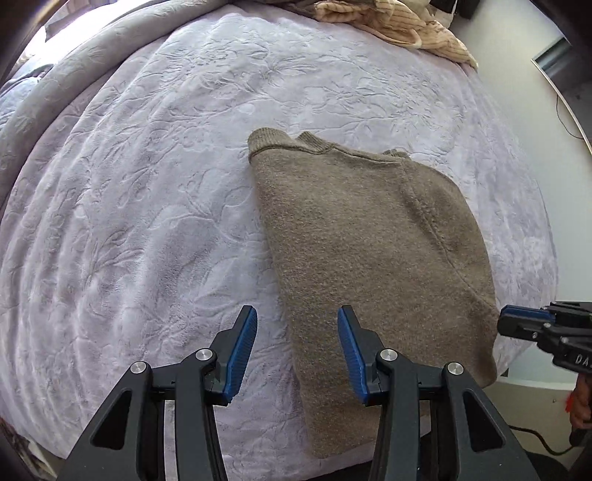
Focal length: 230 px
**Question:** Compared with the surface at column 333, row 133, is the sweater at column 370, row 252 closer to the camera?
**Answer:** yep

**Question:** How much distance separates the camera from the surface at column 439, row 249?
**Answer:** ~199mm

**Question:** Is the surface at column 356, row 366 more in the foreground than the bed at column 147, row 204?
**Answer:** yep

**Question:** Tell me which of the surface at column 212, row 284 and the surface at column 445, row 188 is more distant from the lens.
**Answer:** the surface at column 445, row 188

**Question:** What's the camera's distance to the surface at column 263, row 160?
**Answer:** ~205mm

